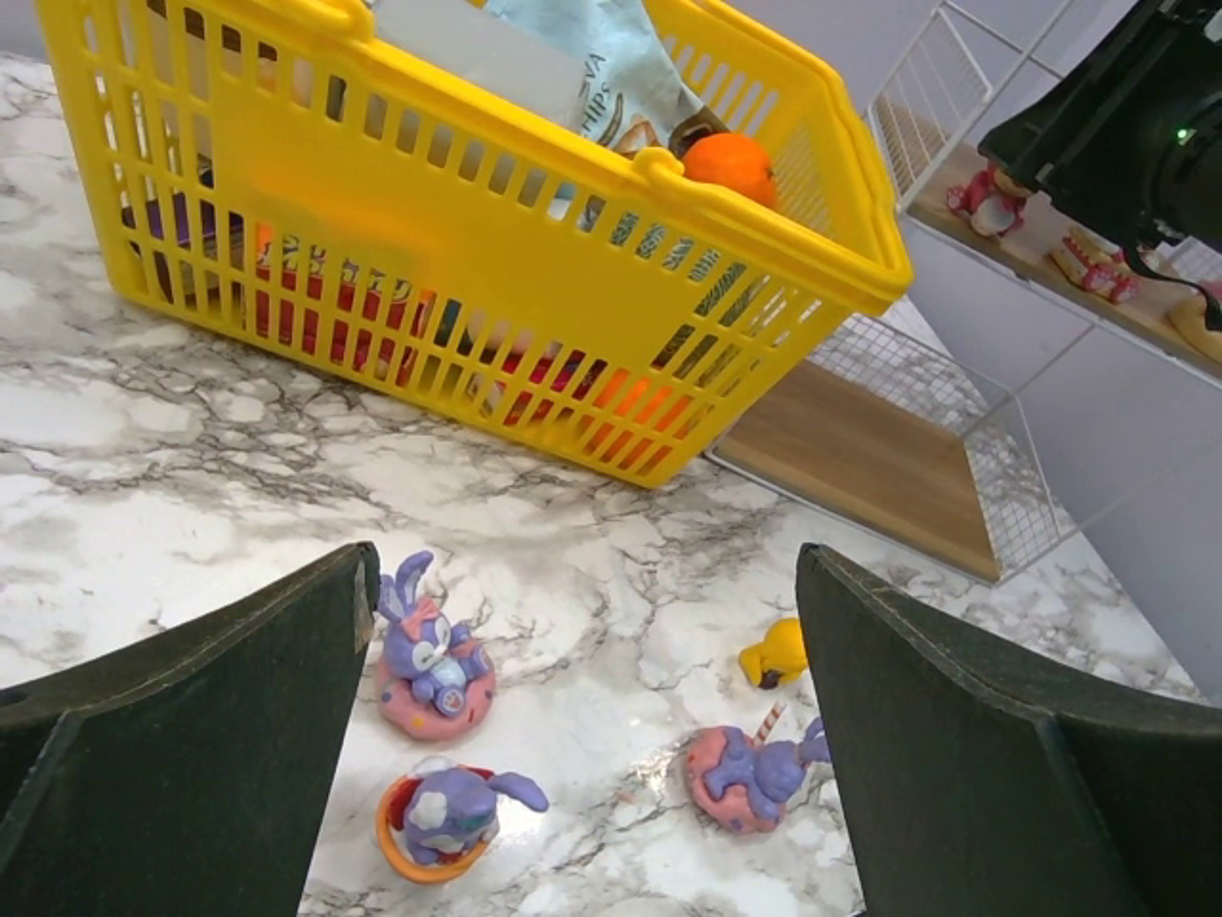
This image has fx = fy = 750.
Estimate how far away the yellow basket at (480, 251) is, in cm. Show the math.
Actual size ≈ 45.2 cm
Edge pixels: (100, 243), (904, 243)
Size in pixels = 904 - 100 = 804 px
Distance = focal length × actual size / size in pixels = 750 × 45.2 / 804 = 42.2 cm
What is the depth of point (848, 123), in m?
0.523
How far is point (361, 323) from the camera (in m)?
0.448
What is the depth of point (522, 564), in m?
0.471
